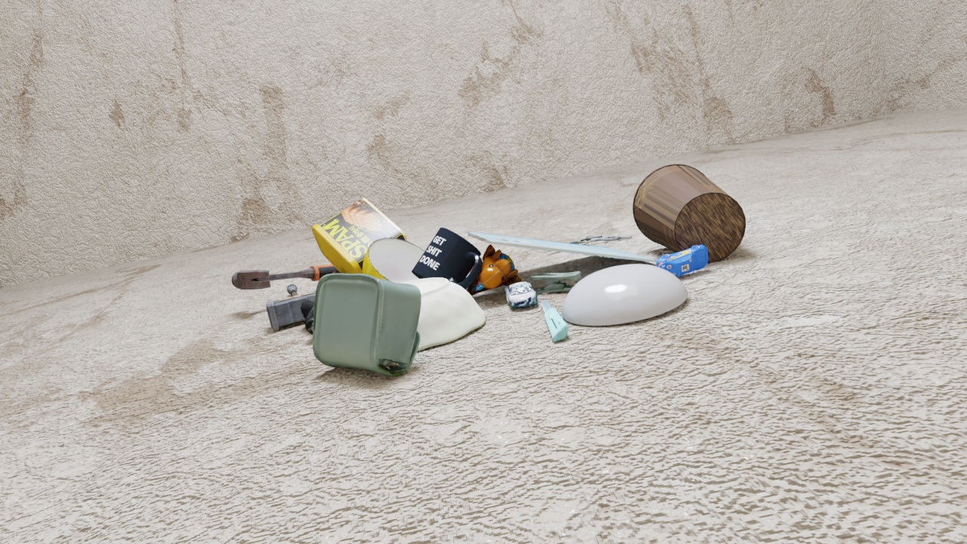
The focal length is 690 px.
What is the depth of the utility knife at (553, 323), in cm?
82.3
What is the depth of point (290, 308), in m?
1.196
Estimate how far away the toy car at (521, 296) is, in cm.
94.3
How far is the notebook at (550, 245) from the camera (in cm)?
107.4
